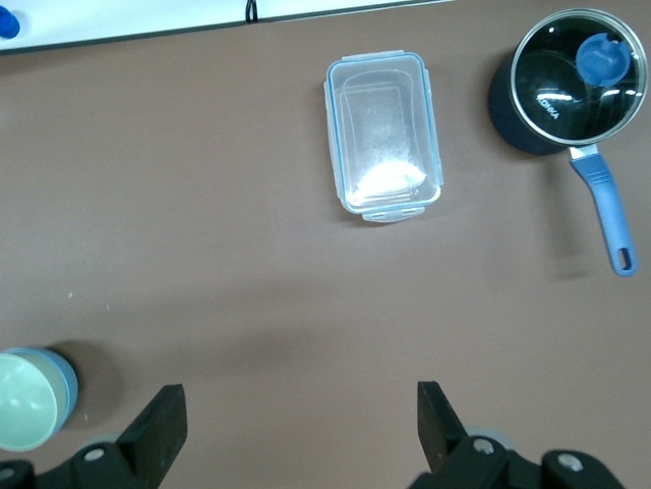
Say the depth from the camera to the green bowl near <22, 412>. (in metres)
~0.542 m.
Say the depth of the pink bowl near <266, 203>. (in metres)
The camera can't see the pink bowl from here.
